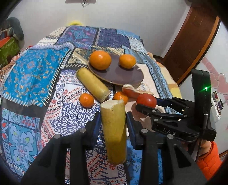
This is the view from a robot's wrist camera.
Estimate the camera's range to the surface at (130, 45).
About 47.7 cm.
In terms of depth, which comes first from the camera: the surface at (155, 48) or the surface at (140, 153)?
The surface at (140, 153) is nearer.
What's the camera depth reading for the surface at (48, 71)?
Depth: 21.2 cm.
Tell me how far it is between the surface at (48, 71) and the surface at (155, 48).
Around 211.7 cm, point to point.
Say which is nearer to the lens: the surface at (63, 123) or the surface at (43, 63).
the surface at (63, 123)
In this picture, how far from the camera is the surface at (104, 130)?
Around 10.9 cm.
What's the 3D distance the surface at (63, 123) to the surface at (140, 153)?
Estimated: 17.4 cm.
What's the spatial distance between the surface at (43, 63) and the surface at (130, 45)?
Somewhere around 47.1 cm.
